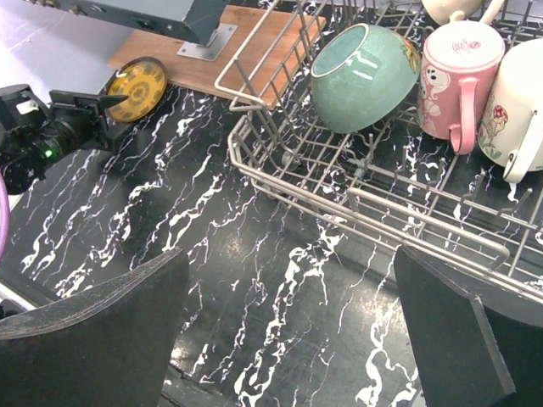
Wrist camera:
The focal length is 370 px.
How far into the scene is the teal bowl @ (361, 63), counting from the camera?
17 inches
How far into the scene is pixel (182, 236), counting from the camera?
23 inches
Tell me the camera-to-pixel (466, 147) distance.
16 inches
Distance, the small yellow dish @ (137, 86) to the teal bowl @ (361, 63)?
20 inches
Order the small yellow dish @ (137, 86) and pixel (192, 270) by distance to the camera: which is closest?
Pixel (192, 270)
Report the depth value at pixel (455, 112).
17 inches
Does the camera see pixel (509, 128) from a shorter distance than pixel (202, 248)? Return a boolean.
True
